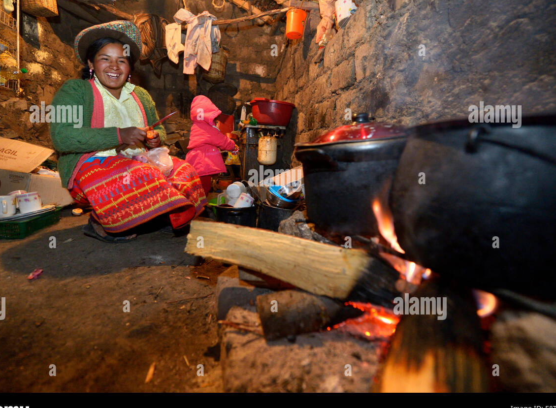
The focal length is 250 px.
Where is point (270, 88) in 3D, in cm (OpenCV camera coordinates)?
(-24, -340, 738)

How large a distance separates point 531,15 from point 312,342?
5.83 ft

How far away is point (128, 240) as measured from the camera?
8.76 ft

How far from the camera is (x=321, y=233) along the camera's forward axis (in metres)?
1.59

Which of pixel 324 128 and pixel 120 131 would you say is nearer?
pixel 120 131

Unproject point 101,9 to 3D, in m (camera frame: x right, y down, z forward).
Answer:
(-3.97, -4.37, 5.56)

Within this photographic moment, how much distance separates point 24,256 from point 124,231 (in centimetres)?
78

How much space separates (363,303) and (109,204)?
7.82 ft

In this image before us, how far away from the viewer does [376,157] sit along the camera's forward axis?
1.22 meters

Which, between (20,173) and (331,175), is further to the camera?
(20,173)

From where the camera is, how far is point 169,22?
666 cm

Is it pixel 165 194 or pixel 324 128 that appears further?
pixel 324 128

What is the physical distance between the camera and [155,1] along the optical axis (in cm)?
695

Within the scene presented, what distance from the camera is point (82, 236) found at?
271 centimetres

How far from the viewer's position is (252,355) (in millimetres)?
978

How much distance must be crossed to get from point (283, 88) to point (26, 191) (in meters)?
5.20

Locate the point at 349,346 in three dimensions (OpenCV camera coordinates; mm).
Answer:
(295, 587, 1049)

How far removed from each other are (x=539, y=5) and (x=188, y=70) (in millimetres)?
6334

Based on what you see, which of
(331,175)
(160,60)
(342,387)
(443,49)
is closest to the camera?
(342,387)

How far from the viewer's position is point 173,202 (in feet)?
8.33

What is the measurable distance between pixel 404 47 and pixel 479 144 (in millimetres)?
1455

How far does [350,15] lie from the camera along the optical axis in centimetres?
283

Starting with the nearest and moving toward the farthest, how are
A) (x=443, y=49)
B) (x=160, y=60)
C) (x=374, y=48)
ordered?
(x=443, y=49) < (x=374, y=48) < (x=160, y=60)
